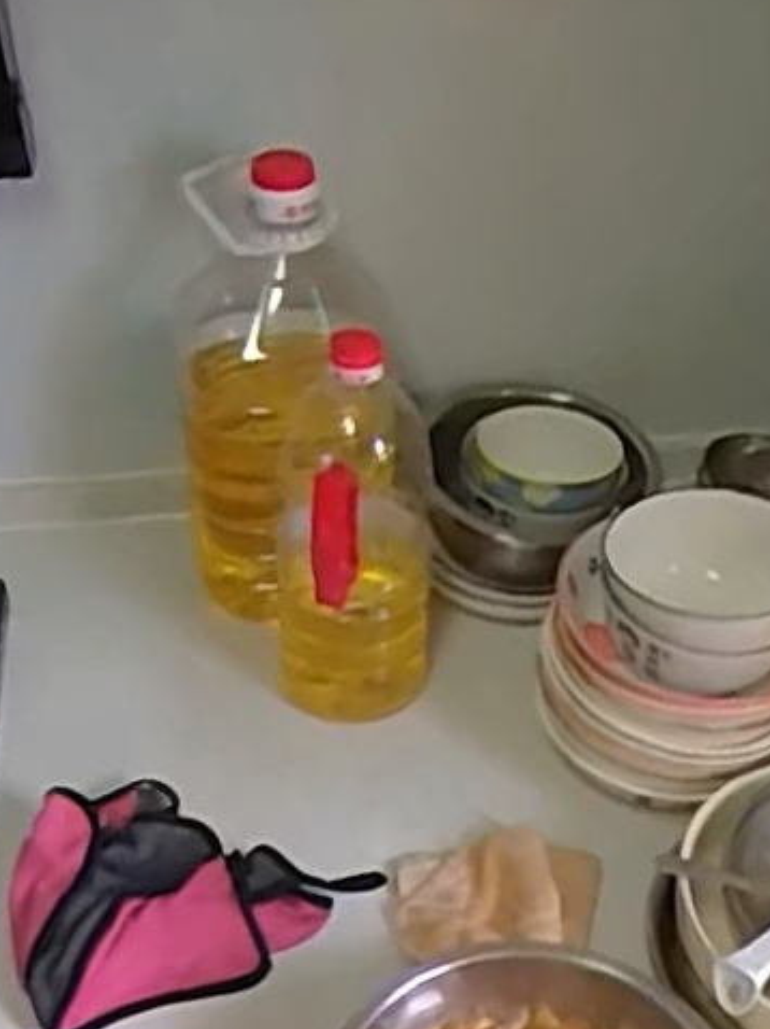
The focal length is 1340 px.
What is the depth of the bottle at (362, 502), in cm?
90.5
